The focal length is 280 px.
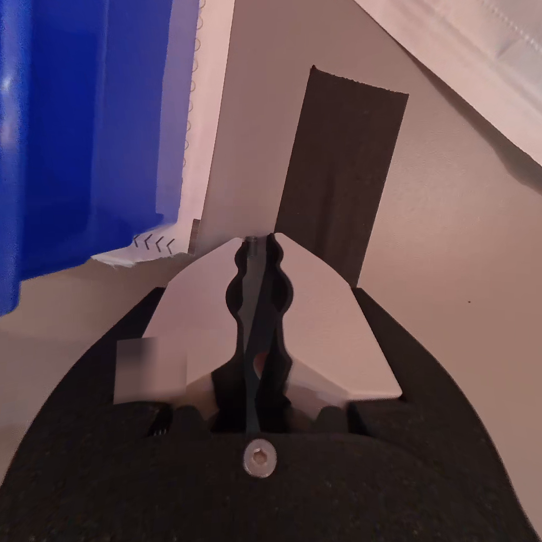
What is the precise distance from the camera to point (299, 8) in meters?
0.130

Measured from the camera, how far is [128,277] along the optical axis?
15.2cm

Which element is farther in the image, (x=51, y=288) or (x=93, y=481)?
(x=51, y=288)

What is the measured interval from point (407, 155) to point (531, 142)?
51mm

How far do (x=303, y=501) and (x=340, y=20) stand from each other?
0.584 ft

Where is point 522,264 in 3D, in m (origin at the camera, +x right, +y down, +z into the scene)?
(0.126, -0.004, 0.147)

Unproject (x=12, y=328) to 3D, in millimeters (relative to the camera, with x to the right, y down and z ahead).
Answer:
(-148, 32, 157)

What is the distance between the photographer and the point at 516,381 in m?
0.156

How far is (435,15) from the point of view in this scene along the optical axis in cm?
12.2

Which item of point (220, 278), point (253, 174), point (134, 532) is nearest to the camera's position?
point (134, 532)

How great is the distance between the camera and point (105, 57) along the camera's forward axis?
6.0 cm

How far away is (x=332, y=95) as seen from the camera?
0.136m

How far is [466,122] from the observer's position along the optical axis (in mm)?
136

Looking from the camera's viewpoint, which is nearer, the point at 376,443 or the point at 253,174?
the point at 376,443

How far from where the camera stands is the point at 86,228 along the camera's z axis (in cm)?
6.6

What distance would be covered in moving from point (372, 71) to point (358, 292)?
112mm

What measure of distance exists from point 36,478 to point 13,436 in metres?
0.175

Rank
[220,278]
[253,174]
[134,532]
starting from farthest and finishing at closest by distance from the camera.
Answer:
[253,174] > [220,278] > [134,532]

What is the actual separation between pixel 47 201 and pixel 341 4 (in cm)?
15.5

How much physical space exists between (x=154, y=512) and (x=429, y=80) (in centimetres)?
18.1

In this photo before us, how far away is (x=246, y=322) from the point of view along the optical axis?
15.5 cm

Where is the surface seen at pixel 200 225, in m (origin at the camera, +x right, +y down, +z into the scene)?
(-0.038, -0.025, 0.147)

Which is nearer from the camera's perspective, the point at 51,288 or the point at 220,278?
the point at 220,278
